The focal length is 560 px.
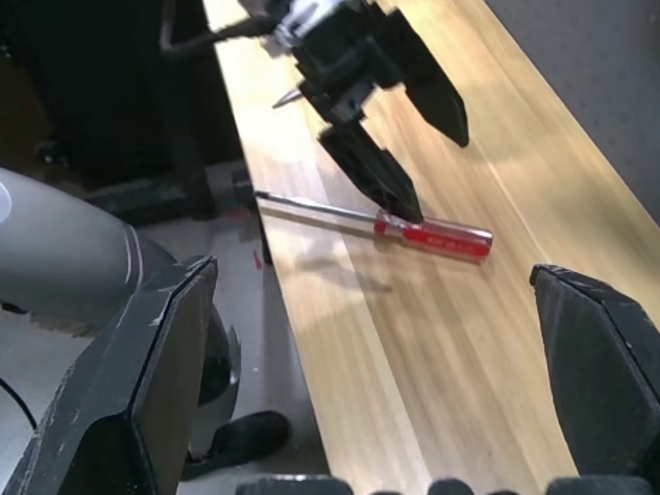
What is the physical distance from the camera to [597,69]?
45.9cm

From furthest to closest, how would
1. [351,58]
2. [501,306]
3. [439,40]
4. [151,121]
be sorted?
[151,121] > [439,40] > [501,306] > [351,58]

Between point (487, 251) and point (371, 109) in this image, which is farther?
point (371, 109)

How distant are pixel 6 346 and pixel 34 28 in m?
0.588

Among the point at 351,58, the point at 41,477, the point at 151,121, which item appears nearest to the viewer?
the point at 41,477

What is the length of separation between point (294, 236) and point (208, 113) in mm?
824

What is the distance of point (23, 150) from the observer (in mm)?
1278

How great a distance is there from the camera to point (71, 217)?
42.3 centimetres

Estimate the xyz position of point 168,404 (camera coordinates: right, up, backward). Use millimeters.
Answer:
(-27, -26, -94)

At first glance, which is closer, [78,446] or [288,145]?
[78,446]

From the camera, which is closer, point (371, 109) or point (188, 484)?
point (371, 109)

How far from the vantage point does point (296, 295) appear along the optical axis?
0.389 meters

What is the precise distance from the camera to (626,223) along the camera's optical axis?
0.429m

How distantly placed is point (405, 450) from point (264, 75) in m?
0.360

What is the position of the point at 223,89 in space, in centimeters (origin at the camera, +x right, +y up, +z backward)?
(-21.3, 31.6, -112.3)

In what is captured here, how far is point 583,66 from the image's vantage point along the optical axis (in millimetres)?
474

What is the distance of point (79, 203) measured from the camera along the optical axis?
0.441 m

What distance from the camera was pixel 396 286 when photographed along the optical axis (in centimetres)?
39.4

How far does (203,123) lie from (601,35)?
88.2 cm

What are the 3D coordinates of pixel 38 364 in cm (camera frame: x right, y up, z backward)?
(-54.6, -22.0, -104.4)

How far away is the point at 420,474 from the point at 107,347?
274 mm

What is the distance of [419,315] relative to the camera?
14.99 inches

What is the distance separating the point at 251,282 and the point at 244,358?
6.42 inches
